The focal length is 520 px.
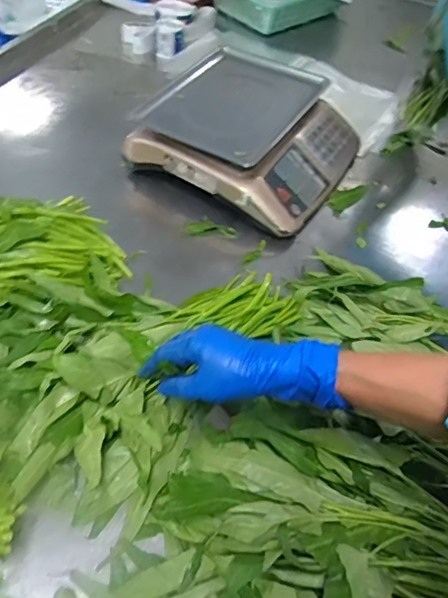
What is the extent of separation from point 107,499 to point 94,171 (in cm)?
61.6

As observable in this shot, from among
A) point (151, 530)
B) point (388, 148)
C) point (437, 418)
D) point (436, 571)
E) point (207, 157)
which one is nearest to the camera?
point (437, 418)

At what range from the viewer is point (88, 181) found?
0.966m

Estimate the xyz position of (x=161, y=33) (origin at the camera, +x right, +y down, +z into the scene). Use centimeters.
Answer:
(-14.2, -58.9, 117.5)

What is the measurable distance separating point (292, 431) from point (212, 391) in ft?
0.448

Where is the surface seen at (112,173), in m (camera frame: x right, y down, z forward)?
(-0.206, -0.231, 0.953)

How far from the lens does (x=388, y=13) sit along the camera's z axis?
4.712ft

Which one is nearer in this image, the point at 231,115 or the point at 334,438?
the point at 334,438

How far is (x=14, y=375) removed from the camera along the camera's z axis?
593 mm

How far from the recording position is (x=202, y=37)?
1.308m

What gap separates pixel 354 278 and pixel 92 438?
16.95 inches

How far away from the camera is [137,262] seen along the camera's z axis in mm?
801

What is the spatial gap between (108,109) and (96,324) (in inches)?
24.53

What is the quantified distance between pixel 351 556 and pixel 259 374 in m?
0.188

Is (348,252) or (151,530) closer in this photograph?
(151,530)

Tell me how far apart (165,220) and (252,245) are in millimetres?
181

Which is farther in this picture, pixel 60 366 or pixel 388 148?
pixel 388 148

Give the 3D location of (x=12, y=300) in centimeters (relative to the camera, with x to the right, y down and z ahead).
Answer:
(-26.9, 0.2, 64.2)

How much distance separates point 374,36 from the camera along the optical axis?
1.449 m

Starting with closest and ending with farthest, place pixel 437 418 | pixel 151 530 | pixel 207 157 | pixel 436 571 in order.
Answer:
pixel 437 418 → pixel 436 571 → pixel 151 530 → pixel 207 157

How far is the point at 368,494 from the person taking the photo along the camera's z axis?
52.5cm

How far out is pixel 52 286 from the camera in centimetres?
67.9

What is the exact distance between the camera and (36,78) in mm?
1091
